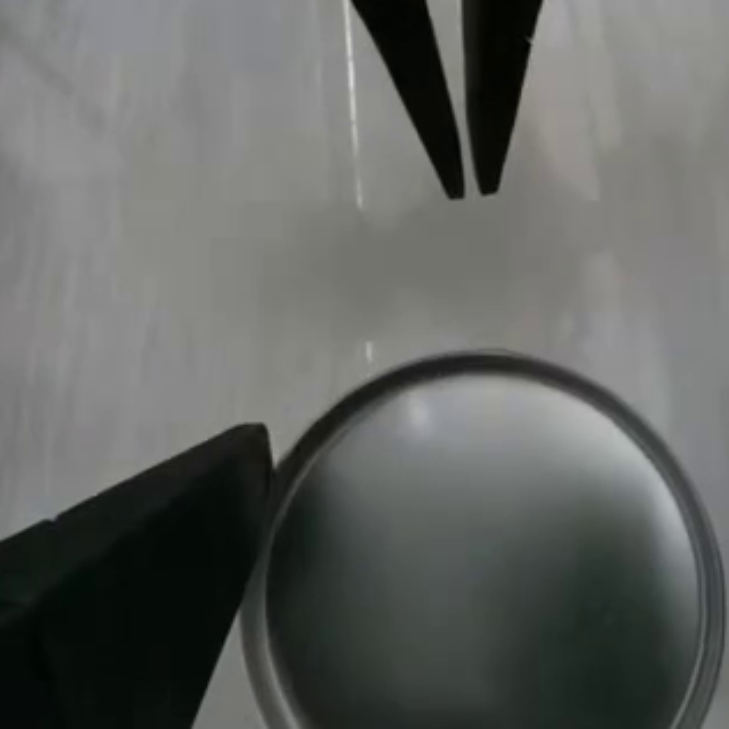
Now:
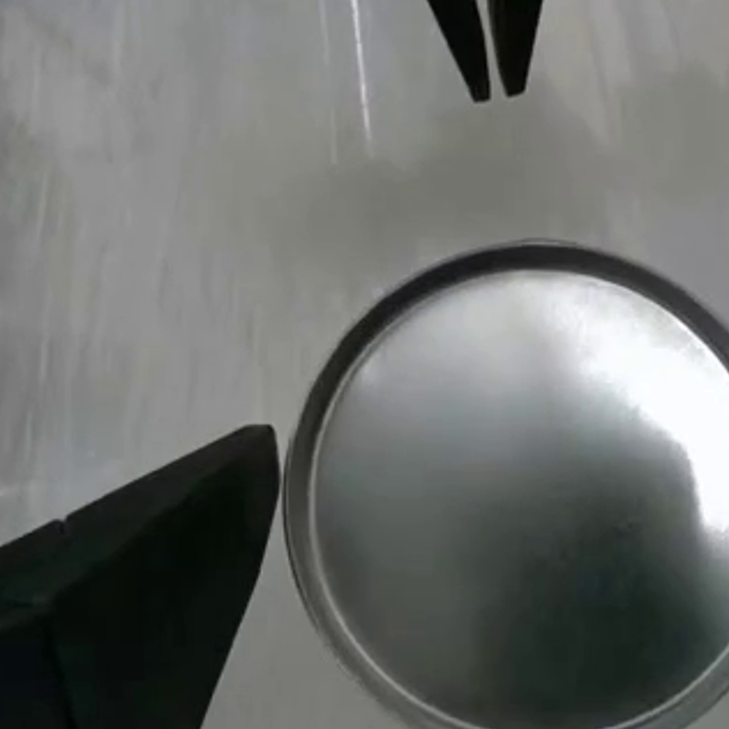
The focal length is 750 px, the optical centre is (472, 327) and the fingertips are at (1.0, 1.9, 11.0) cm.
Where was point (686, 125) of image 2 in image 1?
[668, 186]
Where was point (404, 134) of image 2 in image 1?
[396, 192]
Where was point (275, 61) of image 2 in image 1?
[270, 117]
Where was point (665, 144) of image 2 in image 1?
[648, 205]
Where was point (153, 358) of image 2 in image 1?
[136, 408]
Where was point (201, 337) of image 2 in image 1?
[185, 388]
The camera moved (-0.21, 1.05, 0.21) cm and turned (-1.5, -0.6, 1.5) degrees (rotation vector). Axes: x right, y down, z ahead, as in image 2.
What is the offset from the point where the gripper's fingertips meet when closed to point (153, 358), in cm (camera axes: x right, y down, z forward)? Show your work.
Match in image 1: (136, 408)
Lens distortion: small
Corrected for the turn = (136, 408) rotated by (1.5, 0.6, -1.5) degrees = (148, 396)
Parallax in y = 396 - 358 = 38 px
Pixels from centre = 396 - 327 = 69 px
Depth = (focal length · move down - pixels from centre · move ahead) / parallax = (750 · 1.05 - 69 · 0.21) / 38 = (787.5 - 14.49) / 38 = 773.01 / 38 = 20.3 cm
Right of the camera = (x - centre x) · depth / focal length = (153 - 472) · 20.3 / 750 = -8.6 cm
Down from the camera = (y - centre y) · depth / focal length = (358 - 327) · 20.3 / 750 = 0.8 cm
Offset = (right, down, depth) - fingertips = (-8.6, 0.8, 20.3) - (1.0, 1.9, 11.0) = (-9.6, -1.1, 9.3) cm
Between the fingers? no
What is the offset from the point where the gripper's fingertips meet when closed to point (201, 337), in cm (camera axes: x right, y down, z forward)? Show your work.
Match in image 1: (185, 388)
Lens distortion: small
Corrected for the turn = (185, 388) rotated by (1.5, 0.6, -1.5) degrees = (196, 375)
Parallax in y = 375 - 337 = 38 px
Pixels from centre = 375 - 327 = 48 px
Depth = (focal length · move down - pixels from centre · move ahead) / parallax = (750 · 1.05 - 48 · 0.21) / 38 = (787.5 - 10.08) / 38 = 777.42 / 38 = 20.5 cm
Right of the camera = (x - centre x) · depth / focal length = (201 - 472) · 20.5 / 750 = -7.4 cm
Down from the camera = (y - centre y) · depth / focal length = (337 - 327) · 20.5 / 750 = 0.3 cm
Offset = (right, down, depth) - fingertips = (-7.4, 0.3, 20.5) - (1.0, 1.9, 11.0) = (-8.4, -1.6, 9.5) cm
Between the fingers? no
